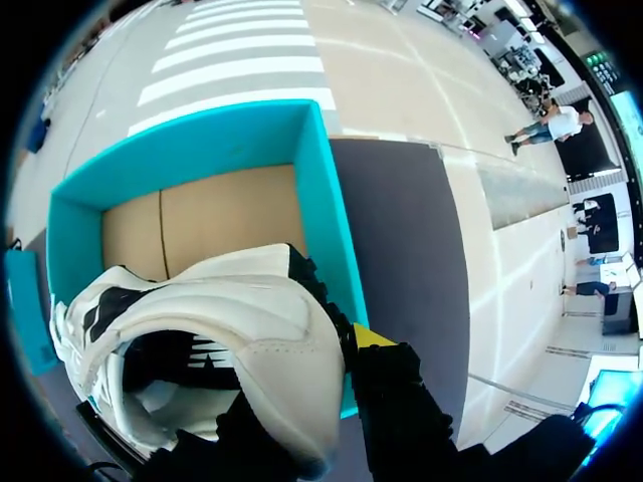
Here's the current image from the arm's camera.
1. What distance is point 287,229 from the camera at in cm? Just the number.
28.2
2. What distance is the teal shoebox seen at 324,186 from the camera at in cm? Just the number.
18.0
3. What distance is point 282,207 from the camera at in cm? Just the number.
28.1
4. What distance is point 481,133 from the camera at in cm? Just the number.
172.7
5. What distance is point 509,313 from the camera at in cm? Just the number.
162.4
